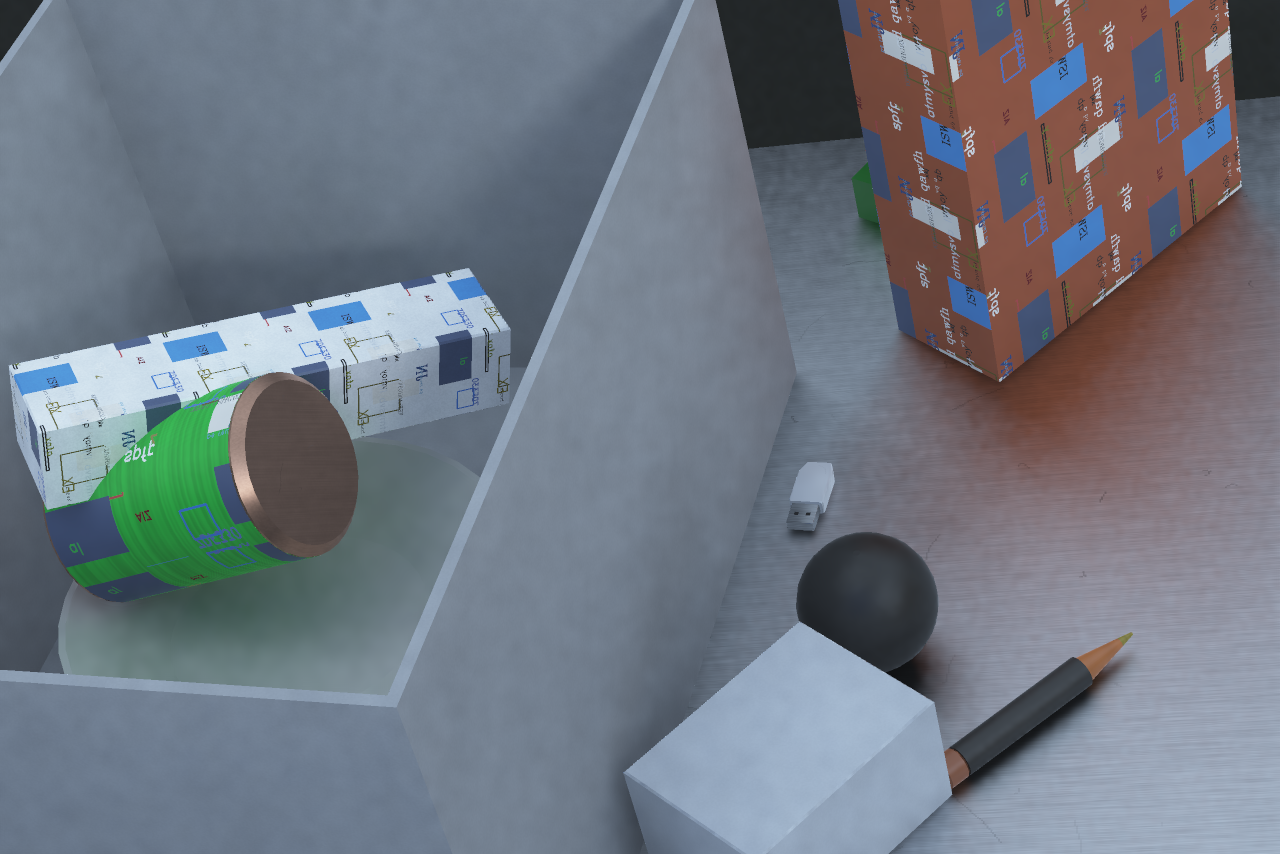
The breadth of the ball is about 0.055 m.
